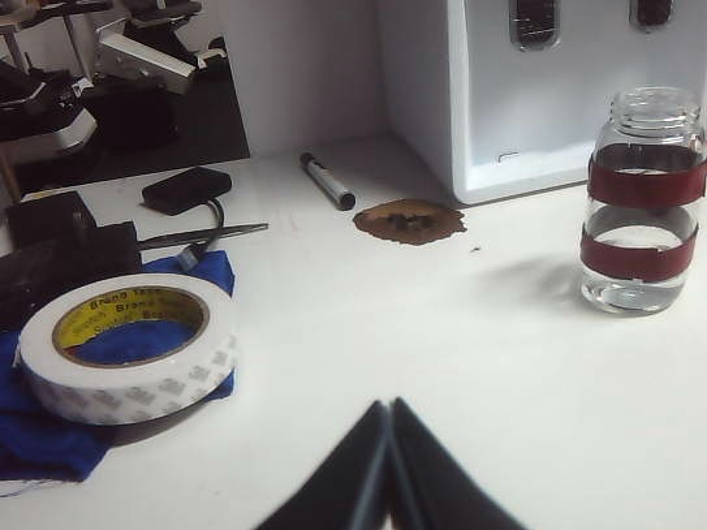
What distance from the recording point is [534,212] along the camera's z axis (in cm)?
50.8

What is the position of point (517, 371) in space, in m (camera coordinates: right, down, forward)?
(0.097, 0.063, 0.343)

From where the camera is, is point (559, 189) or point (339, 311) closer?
point (339, 311)

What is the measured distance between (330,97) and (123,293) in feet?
1.374

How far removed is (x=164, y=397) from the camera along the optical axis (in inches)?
12.41

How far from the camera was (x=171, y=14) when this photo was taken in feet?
18.735

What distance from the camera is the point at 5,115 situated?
260.7 centimetres

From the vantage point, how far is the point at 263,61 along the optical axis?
68.8 centimetres

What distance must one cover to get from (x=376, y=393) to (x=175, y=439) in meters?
0.114

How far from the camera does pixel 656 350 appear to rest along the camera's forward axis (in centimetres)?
34.3

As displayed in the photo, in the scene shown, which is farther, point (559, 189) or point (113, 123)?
point (113, 123)

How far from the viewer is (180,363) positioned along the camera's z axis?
321mm

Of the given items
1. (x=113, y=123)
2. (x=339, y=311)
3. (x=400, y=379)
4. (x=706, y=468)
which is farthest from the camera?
(x=113, y=123)

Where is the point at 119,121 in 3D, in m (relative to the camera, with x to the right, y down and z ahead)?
(-1.375, -0.843, 3.591)

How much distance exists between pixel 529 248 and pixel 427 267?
0.083 meters

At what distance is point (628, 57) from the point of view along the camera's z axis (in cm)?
51.9

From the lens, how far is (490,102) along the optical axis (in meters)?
0.524

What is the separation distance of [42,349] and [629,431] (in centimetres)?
31.6

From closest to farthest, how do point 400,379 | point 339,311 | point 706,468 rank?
point 706,468, point 400,379, point 339,311

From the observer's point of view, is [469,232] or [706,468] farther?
[469,232]

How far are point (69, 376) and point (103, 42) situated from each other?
5.308 meters

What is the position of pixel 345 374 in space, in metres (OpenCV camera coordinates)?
(-0.005, 0.067, 0.361)

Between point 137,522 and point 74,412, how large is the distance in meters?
0.067
